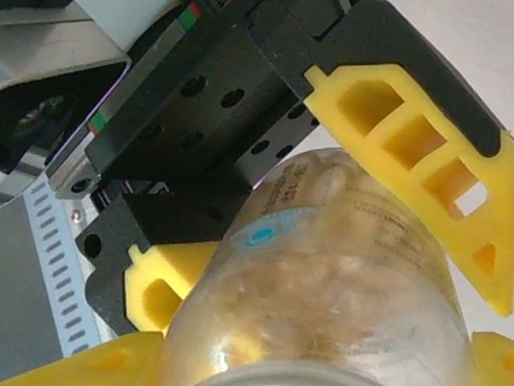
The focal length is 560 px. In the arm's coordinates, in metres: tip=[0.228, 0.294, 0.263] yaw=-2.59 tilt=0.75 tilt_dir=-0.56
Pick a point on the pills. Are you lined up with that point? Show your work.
Pills: at (323, 278)
Going straight down, the gripper lands at: (313, 363)
Error right in the image ~ 0.009 m
Error up in the image ~ 0.014 m
Image right, in the arm's axes = (cos(yaw), sin(yaw)) = (cos(-2.59), sin(-2.59)) = (-0.852, -0.524)
Image up, in the arm's axes = (-sin(yaw), cos(yaw)) = (0.524, -0.852)
Move = error right * image right + error up * image up = 0.009 * (-0.852, -0.524) + 0.014 * (0.524, -0.852) = (0.000, -0.017) m
Goal = tip + move = (0.228, 0.294) + (0.000, -0.017) = (0.228, 0.277) m
Distance to move = sqrt(0.000**2 + (-0.017)**2) = 0.017 m
Lined up (within 0.02 m)? 0.017 < 0.02, so yes
